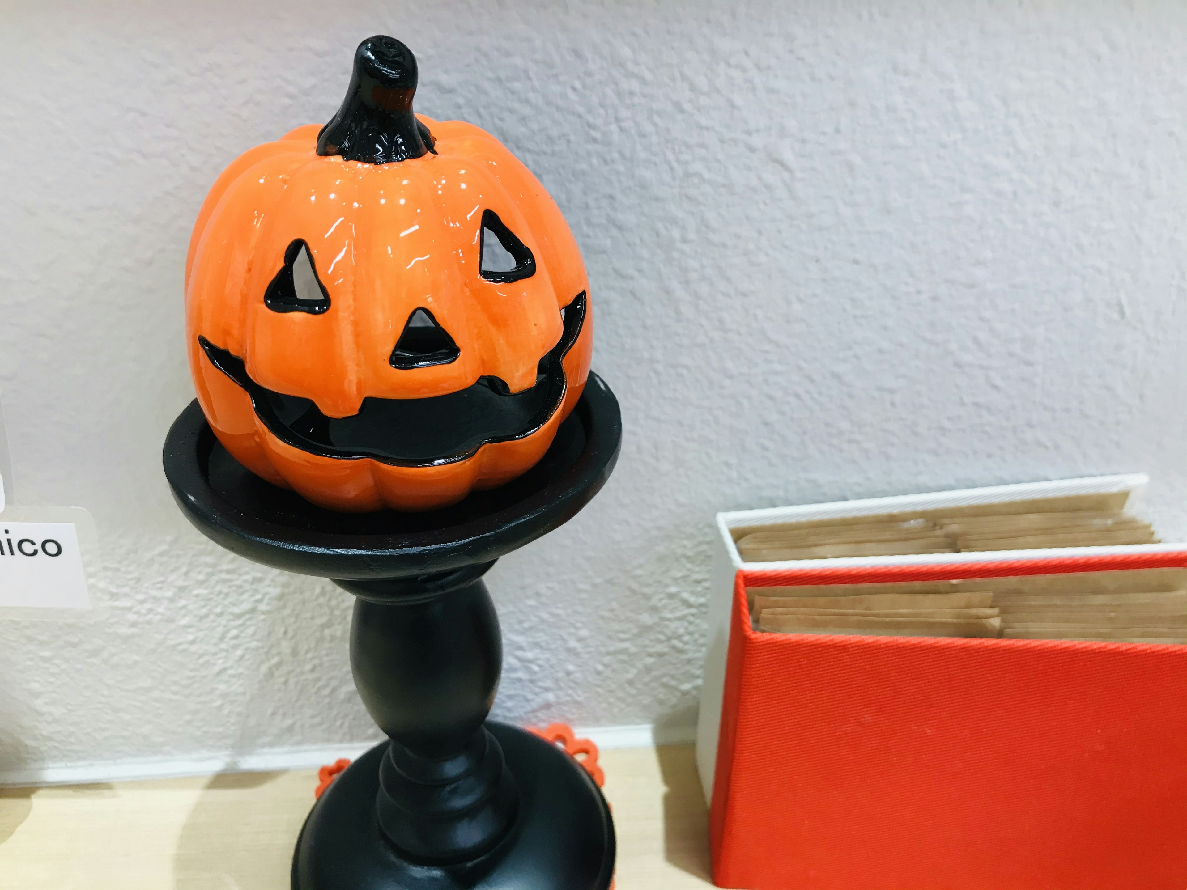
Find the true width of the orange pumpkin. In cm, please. 10
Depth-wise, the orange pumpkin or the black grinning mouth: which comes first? orange pumpkin
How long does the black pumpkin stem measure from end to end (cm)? 3
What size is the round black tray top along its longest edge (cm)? 11
